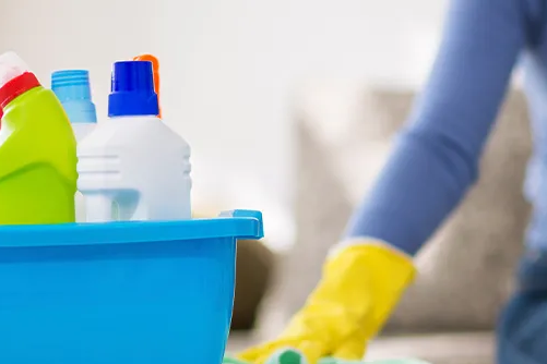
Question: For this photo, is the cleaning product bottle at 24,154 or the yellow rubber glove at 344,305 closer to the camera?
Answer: cleaning product bottle

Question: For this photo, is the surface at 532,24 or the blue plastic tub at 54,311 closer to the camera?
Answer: blue plastic tub at 54,311

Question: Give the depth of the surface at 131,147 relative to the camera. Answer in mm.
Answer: 1762

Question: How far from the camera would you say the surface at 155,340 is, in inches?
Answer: 69.0

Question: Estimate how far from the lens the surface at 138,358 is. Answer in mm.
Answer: 1754

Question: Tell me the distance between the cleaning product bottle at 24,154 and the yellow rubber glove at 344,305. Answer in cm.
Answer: 61.3

